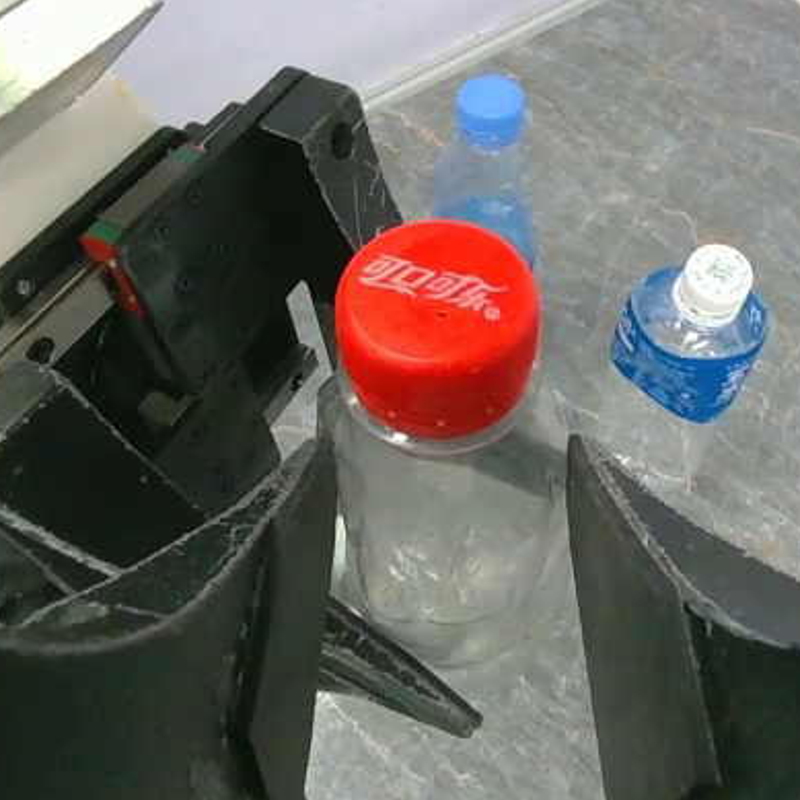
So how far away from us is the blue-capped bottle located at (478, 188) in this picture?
roughly 16.6 inches

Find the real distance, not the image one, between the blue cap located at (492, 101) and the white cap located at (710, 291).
roughly 5.4 inches

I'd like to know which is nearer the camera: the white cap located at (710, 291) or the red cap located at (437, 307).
the red cap

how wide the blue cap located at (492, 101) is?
roughly 1.2 inches

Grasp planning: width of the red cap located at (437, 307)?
roughly 1.1 inches

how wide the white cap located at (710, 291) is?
roughly 1.2 inches

